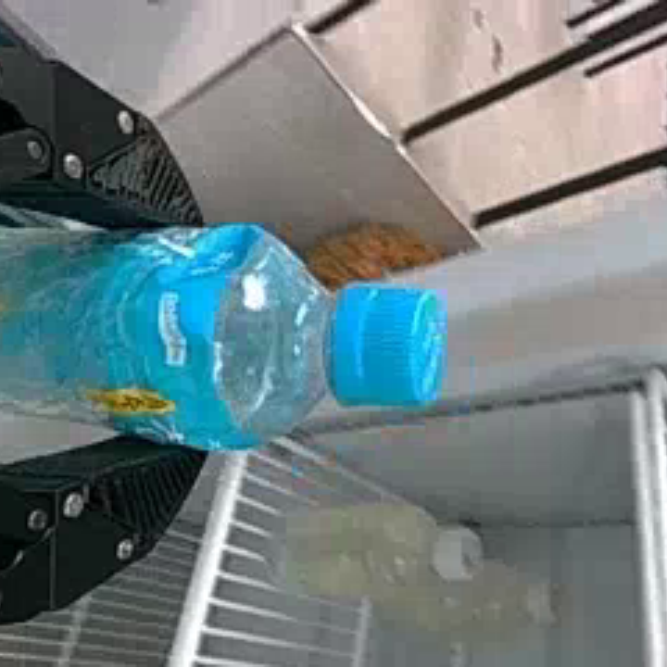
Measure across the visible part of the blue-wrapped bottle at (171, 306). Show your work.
True span ≈ 5.7 cm
Endpoints: (171, 440), (172, 228)
Span in pixels = √((172 − 171)² + (440 − 228)²) = 212 px
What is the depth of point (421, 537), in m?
0.372
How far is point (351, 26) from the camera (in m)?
1.153
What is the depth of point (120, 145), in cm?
15.0
